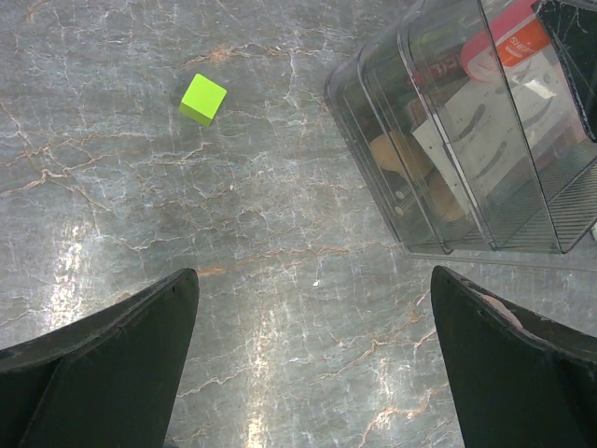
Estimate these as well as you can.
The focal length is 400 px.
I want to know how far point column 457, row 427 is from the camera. 395 mm
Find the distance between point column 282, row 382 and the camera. 330 mm
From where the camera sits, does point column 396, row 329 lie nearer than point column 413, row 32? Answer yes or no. no
